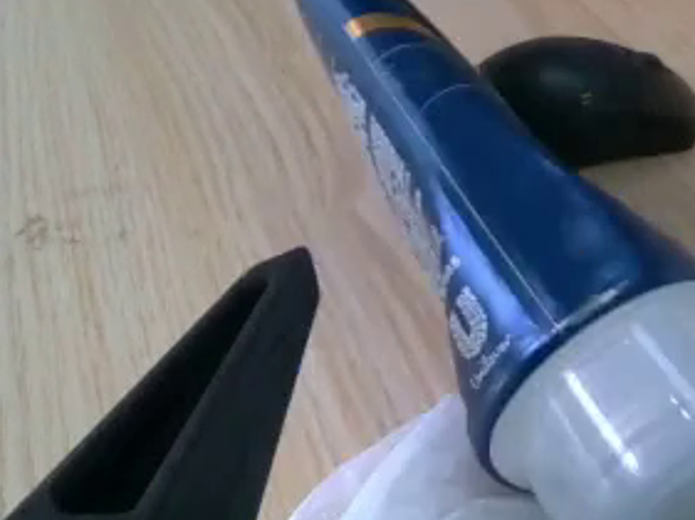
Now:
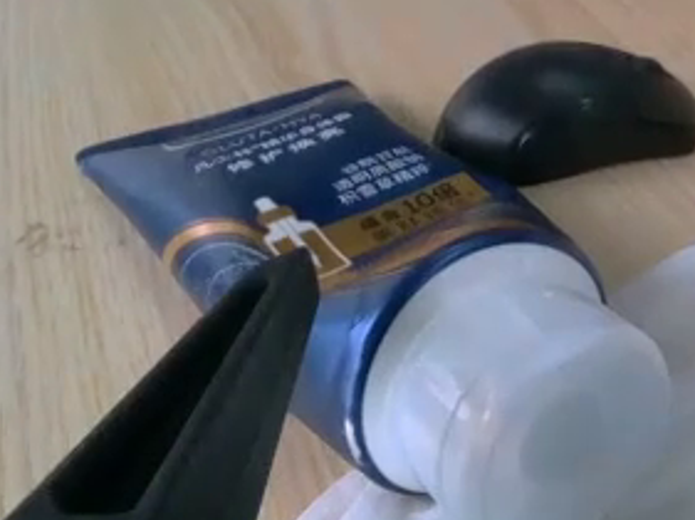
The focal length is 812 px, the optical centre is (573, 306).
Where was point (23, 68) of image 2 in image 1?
[22, 62]
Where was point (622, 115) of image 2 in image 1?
[622, 109]
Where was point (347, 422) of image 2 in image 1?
moved
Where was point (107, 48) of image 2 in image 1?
[107, 43]
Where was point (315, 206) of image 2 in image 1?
moved
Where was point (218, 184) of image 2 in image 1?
moved
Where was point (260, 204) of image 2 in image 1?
moved
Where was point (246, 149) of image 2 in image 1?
moved
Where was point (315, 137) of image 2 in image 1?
moved
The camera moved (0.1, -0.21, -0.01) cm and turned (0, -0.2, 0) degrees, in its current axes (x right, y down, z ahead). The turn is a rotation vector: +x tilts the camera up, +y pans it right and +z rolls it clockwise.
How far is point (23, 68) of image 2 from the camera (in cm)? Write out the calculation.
Same point in image 1: (22, 62)
Lens distortion: small
With the camera's turn undone = (22, 62) rotated by (0, 0.2, 0) degrees = (26, 63)
Disparity in y = 63 - 68 = -5 px, too small to triangulate
Depth ≈ 30.9 cm
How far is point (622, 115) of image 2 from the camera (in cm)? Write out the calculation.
Same point in image 1: (622, 109)
Lens distortion: small
With the camera's turn undone = (622, 109) rotated by (0, 0.2, 0) degrees = (625, 109)
Disparity in y = 109 - 115 = -6 px, too small to triangulate
Depth ≈ 27.4 cm
